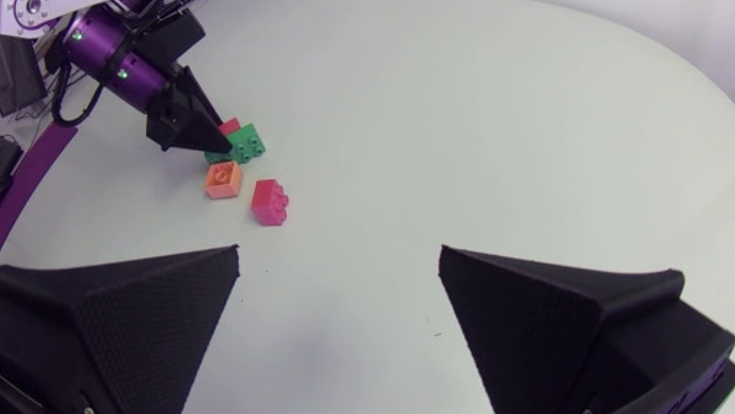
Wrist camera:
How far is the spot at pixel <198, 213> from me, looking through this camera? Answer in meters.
0.317m

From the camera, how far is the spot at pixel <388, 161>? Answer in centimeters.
32.0cm

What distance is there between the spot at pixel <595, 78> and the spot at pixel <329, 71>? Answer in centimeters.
37.4cm

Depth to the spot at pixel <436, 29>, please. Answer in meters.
0.443m

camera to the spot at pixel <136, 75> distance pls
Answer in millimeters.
212mm

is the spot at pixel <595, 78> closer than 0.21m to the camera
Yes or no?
no

